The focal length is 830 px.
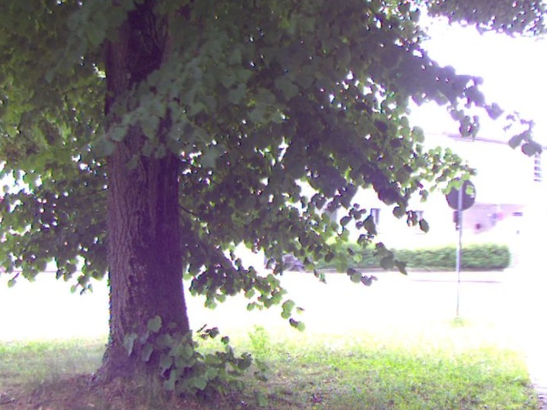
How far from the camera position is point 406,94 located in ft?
14.8

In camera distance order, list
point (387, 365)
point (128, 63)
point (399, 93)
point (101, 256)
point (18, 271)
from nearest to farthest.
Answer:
point (399, 93) → point (128, 63) → point (101, 256) → point (18, 271) → point (387, 365)

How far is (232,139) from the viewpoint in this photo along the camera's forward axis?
22.2ft

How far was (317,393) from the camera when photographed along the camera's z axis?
7.48m

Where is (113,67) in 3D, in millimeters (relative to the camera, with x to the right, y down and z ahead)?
(-1256, -1021, 6518)

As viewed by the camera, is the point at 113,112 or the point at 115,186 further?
the point at 115,186

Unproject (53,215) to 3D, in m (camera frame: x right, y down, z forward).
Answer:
(-2.04, 0.09, 7.64)

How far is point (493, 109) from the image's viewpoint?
4.62 meters

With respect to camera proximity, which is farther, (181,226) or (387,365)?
(387,365)

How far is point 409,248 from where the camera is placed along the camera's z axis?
1560 inches

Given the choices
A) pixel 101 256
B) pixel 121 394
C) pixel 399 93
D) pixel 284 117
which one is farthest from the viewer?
pixel 101 256

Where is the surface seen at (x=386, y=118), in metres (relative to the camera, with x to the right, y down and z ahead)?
(1.02, -0.75, 7.63)

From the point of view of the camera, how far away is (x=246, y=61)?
15.7 feet

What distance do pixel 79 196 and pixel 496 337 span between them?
7.64 metres

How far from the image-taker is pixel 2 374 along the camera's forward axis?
800cm

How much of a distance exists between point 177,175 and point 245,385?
1.90 meters

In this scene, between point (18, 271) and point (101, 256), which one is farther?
point (18, 271)

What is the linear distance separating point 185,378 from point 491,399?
130 inches

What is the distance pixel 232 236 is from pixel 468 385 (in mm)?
3017

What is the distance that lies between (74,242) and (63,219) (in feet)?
0.71

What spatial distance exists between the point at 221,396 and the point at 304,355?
3.36 meters

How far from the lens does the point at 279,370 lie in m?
8.46

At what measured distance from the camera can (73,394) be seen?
235 inches
